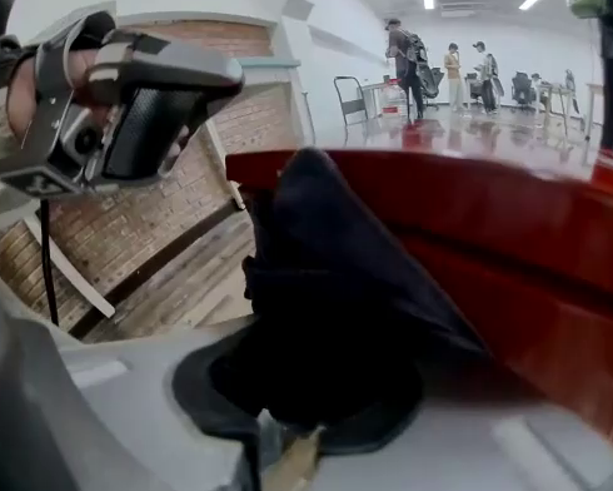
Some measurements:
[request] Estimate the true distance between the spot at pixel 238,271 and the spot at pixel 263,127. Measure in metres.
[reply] Estimated: 1.261 metres.
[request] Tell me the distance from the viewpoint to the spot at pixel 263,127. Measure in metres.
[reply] It's about 1.406 metres away.
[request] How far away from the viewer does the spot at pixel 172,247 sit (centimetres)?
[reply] The camera is 105.8 centimetres from the spot at pixel 172,247.
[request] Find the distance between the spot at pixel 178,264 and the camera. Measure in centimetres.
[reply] Its depth is about 102.0 centimetres.
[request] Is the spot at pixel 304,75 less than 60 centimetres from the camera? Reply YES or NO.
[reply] NO
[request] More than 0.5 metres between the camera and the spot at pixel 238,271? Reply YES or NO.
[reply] YES
